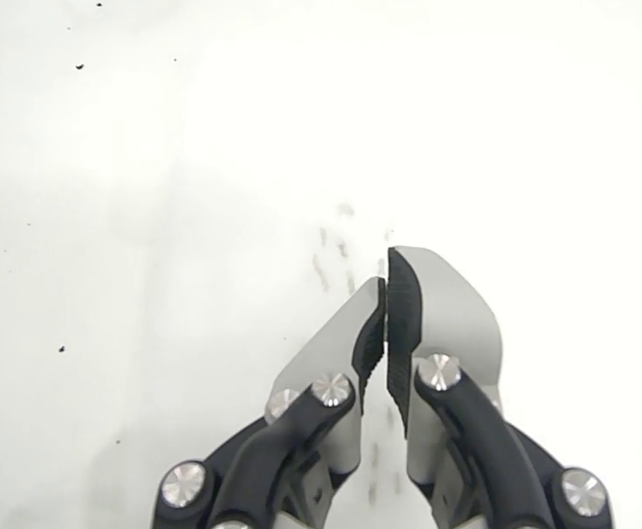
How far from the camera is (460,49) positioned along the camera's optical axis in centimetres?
24.1

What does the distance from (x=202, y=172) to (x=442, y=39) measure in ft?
0.540

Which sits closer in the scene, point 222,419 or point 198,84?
point 222,419

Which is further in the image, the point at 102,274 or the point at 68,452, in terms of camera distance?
the point at 102,274

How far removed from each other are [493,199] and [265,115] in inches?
4.82

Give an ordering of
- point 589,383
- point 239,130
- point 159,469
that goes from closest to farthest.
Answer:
point 159,469, point 589,383, point 239,130

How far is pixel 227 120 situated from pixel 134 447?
0.490ft

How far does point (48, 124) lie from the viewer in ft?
0.660

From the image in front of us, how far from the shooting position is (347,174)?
0.657 feet

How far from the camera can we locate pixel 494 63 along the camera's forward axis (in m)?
0.240

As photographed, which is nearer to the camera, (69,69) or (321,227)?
(321,227)

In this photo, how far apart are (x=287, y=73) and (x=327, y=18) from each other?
0.050 meters

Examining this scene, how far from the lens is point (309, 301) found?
0.571 ft

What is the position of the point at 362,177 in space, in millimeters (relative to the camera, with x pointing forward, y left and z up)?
(201, -21, 43)

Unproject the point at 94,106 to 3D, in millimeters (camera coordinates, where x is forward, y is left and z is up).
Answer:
(206, 107, 76)

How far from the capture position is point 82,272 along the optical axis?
176mm

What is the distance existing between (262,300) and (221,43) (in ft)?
0.482

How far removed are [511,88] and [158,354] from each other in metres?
0.234

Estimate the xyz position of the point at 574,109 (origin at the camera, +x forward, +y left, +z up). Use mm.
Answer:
(233, -153, 94)

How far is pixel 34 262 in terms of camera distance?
17.7 centimetres

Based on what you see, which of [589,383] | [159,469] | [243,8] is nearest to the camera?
[159,469]

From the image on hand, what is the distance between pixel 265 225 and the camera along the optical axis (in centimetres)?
18.7

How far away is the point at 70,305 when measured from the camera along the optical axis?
170 millimetres
